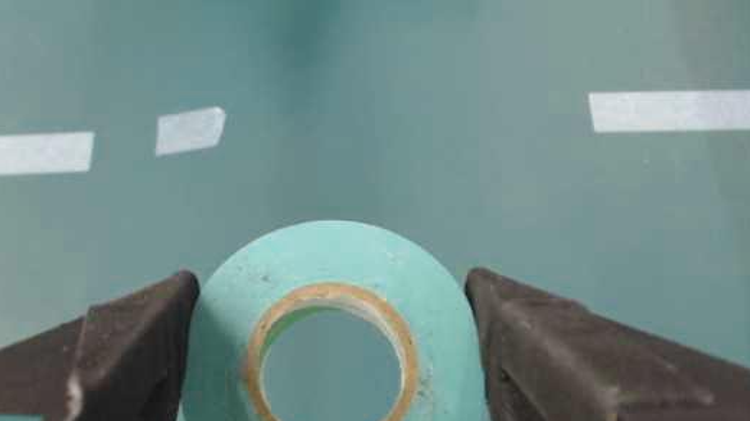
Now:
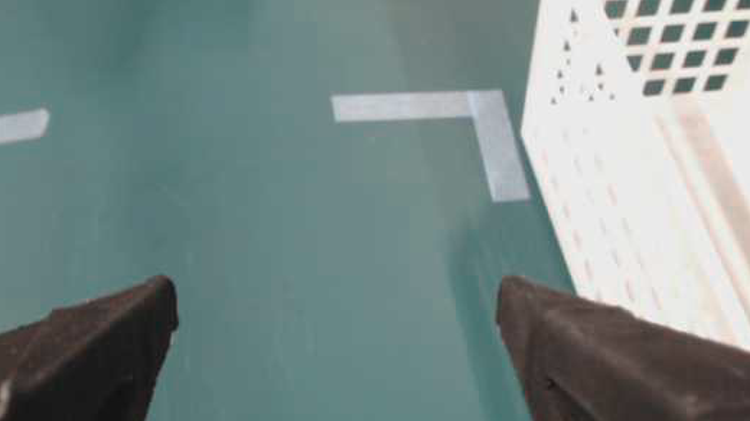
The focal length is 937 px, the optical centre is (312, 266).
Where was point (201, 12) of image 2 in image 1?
out of view
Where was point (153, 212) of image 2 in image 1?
hidden
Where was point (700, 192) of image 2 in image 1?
out of view
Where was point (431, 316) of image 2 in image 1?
out of view
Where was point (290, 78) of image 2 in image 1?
[532, 65]
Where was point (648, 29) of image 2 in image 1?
out of view
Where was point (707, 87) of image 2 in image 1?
out of view
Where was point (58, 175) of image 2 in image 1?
[240, 202]
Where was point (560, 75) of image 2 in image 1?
out of view
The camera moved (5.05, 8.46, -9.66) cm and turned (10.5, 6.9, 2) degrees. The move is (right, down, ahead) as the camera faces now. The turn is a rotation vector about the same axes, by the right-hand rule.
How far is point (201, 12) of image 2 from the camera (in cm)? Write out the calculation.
Same point in image 1: out of view, so can't triangulate
Depth: about 51.0 cm
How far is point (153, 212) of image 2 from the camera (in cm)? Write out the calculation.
Same point in image 1: hidden, so can't triangulate
Depth: about 42.8 cm
